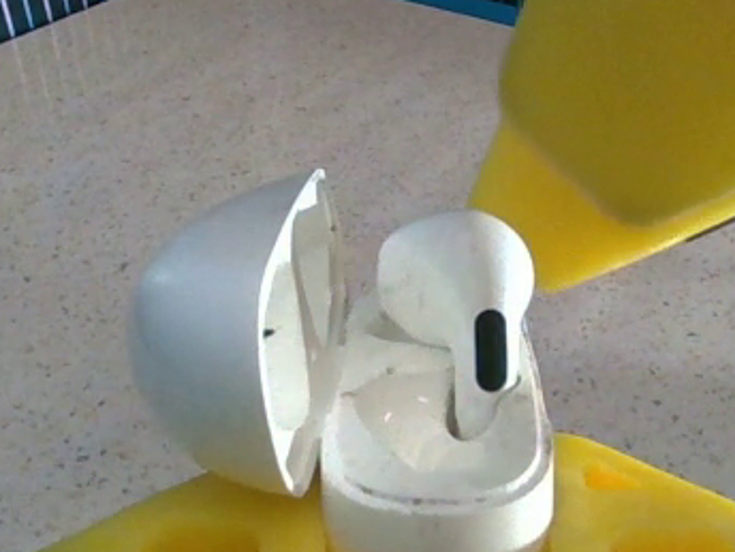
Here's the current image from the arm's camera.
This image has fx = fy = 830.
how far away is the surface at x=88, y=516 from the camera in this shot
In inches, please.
That's 12.9 in.

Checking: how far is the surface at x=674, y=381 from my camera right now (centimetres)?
It's roughly 37.1 cm from the lens.

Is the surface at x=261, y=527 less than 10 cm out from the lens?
yes

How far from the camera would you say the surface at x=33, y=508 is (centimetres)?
Depth: 33.2 cm.

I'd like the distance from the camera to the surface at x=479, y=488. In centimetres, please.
About 6.6 cm.

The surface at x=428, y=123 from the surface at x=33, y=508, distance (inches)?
Approximately 13.1 in.

